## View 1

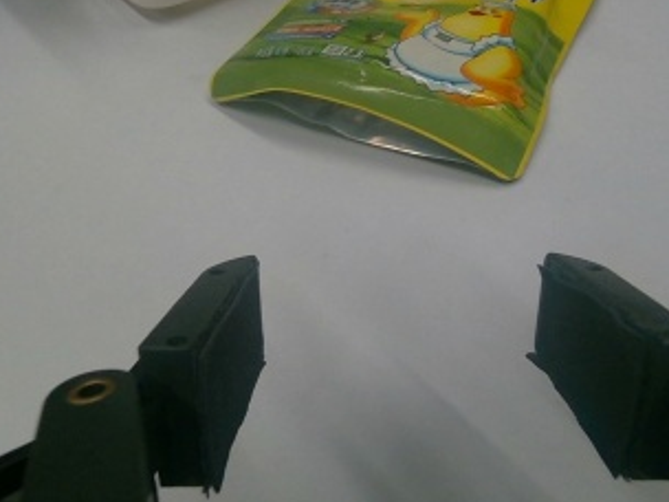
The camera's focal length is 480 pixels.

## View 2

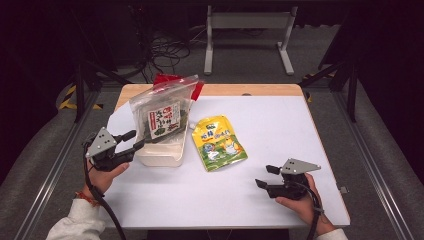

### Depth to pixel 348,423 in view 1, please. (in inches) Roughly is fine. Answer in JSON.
{"estimate_in": 5}

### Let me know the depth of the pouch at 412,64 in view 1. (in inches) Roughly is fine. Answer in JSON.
{"estimate_in": 8}

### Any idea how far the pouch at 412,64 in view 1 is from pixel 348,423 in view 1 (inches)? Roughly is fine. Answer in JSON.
{"estimate_in": 5}

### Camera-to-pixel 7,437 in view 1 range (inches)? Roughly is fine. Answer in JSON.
{"estimate_in": 5}

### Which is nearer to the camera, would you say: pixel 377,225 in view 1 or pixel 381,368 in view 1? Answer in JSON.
{"estimate": "pixel 381,368 in view 1"}

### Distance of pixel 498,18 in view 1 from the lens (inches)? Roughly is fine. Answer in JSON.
{"estimate_in": 8}

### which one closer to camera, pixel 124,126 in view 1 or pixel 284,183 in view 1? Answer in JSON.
{"estimate": "pixel 284,183 in view 1"}

